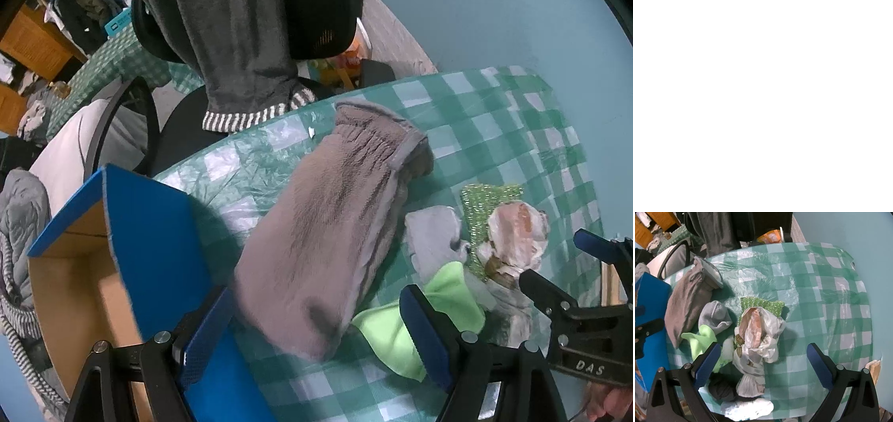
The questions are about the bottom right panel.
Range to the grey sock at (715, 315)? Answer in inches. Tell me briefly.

The depth of the grey sock at (715, 315) is 6.2in.

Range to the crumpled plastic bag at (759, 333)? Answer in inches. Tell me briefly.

The depth of the crumpled plastic bag at (759, 333) is 5.5in.

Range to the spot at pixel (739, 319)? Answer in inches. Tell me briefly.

The depth of the spot at pixel (739, 319) is 7.1in.

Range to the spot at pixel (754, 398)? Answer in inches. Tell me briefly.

The depth of the spot at pixel (754, 398) is 5.9in.

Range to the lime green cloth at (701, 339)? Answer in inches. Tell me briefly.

The depth of the lime green cloth at (701, 339) is 5.7in.

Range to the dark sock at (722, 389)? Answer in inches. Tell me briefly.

The depth of the dark sock at (722, 389) is 5.6in.

